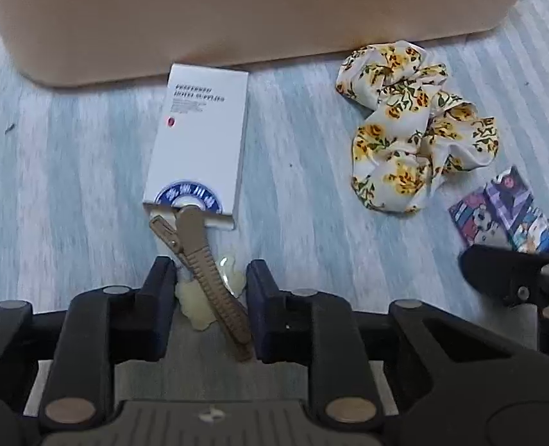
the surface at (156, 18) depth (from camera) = 14.9cm
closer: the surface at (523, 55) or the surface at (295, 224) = the surface at (295, 224)
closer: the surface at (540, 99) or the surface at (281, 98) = the surface at (281, 98)
